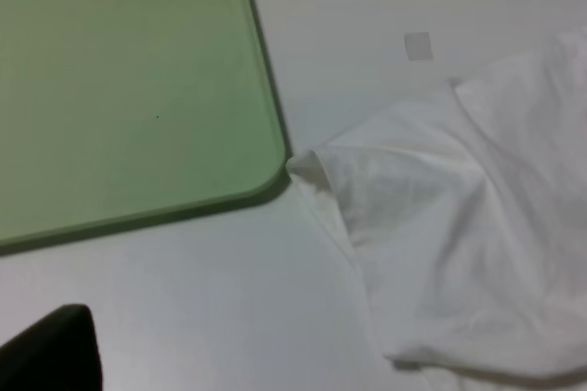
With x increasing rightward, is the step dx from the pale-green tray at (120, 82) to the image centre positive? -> yes
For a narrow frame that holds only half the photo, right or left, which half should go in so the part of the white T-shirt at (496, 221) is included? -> right
